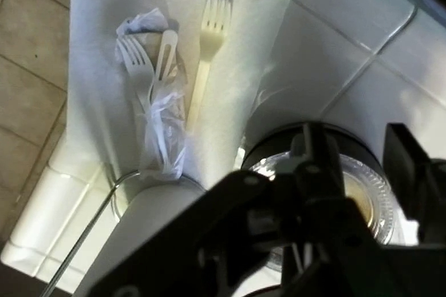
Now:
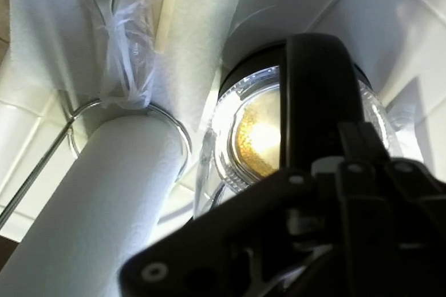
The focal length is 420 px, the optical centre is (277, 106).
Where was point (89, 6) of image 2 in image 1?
[131, 97]
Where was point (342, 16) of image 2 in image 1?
[351, 102]
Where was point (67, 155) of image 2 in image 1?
[111, 218]
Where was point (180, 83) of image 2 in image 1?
[207, 158]
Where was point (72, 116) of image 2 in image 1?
[115, 184]
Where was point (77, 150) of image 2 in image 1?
[119, 214]
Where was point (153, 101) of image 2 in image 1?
[184, 173]
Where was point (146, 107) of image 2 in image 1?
[178, 178]
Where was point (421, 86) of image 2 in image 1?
hidden
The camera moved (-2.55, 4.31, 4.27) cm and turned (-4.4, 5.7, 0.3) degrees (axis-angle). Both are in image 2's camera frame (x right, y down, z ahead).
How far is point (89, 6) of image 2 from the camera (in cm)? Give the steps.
In image 1: (131, 97)
Lens distortion: small
Corrected for the turn = (131, 97) rotated by (4.4, -5.7, -0.3) degrees = (81, 64)
Parallax in y = 64 - 6 = 58 px
Pixels from centre = 64 - 106 = -42 px
Depth = (focal length * move down - pixels from centre * move ahead) / parallax = (420 * 4.31 - (-42) * 4.27) / 58 = (1810.2 - (-179.34)) / 58 = 1989.54 / 58 = 34.3 cm
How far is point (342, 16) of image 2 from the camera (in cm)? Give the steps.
In image 1: (351, 102)
Lens distortion: small
Corrected for the turn = (351, 102) rotated by (4.4, -5.7, -0.3) degrees = (309, 70)
Parallax in y = 70 - 16 = 54 px
Pixels from centre = 70 - 106 = -36 px
Depth = (focal length * move down - pixels from centre * move ahead) / parallax = (420 * 4.31 - (-36) * 4.27) / 54 = (1810.2 - (-153.72)) / 54 = 1963.92 / 54 = 36.4 cm
